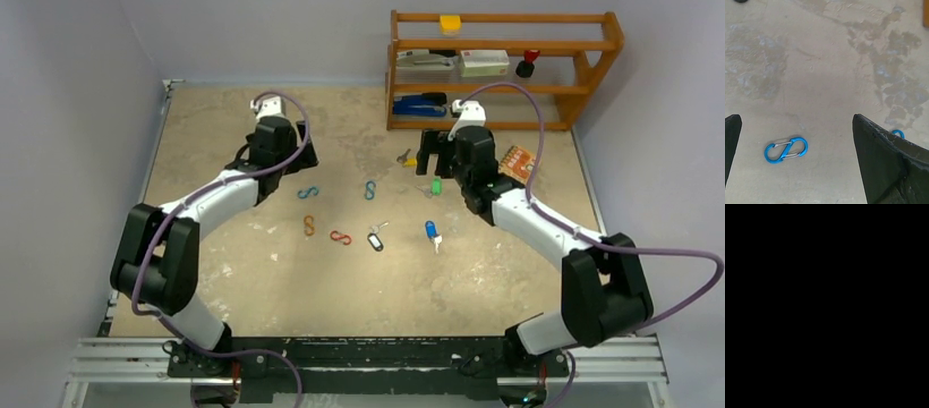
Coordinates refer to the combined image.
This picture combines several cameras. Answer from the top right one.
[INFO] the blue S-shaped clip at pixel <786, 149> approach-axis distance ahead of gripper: 2.5 cm
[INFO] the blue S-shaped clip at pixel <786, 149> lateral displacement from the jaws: 1.6 cm to the left
